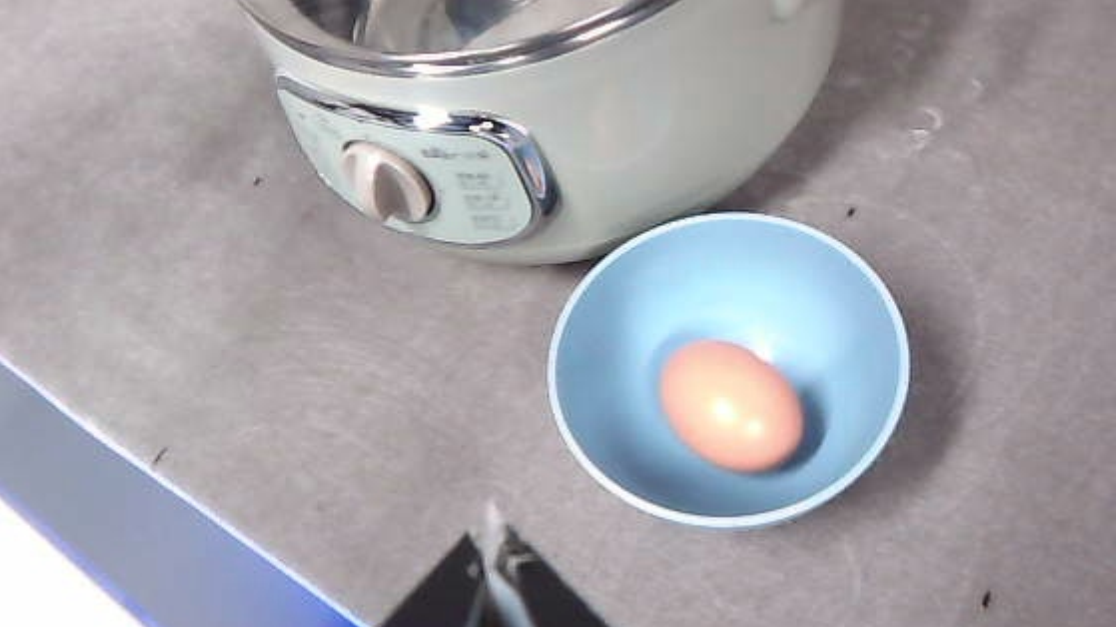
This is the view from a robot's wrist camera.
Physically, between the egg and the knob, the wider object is the egg.
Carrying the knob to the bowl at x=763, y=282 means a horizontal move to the right in the frame.
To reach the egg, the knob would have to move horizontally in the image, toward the right.
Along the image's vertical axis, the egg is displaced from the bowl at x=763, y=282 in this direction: down.
